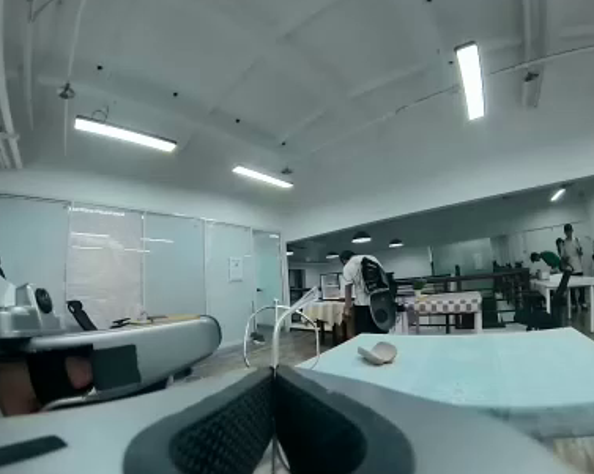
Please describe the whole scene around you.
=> I'm in a big room with a high pale ceiling, long bright light fixtures and frosted panels along the left wall. A white-topped table with a small beige object on it is in front of me, and part of a grey machine is on the left. Further back there are more tables and a few people, including one leaning over with something dark on their back.
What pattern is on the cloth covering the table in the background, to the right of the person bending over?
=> A checkered pattern
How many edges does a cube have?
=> A cube has twelve edges.
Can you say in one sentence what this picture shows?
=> It shows a large indoor room with a white-topped table close to me, a few people further back, and long bright lights on the ceiling.
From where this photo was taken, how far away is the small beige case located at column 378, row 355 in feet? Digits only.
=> 3.0
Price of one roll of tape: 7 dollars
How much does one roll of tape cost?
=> One roll of tape costs 7 dollars.
